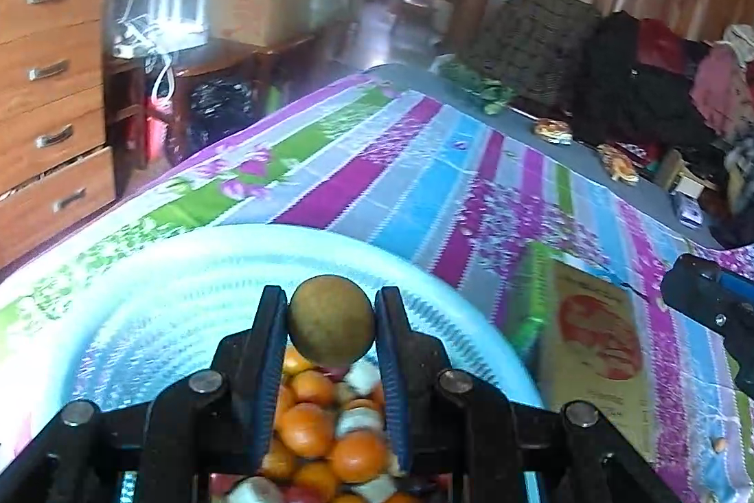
Would swinging the camera right bring the light blue basket at (x=139, y=314) closer to the middle of the image?
[A] yes [B] no
B
Taking max over x of the image's centre point and the light blue basket at (x=139, y=314), which would be picked, the object or the centre?
[A] the centre [B] the object
A
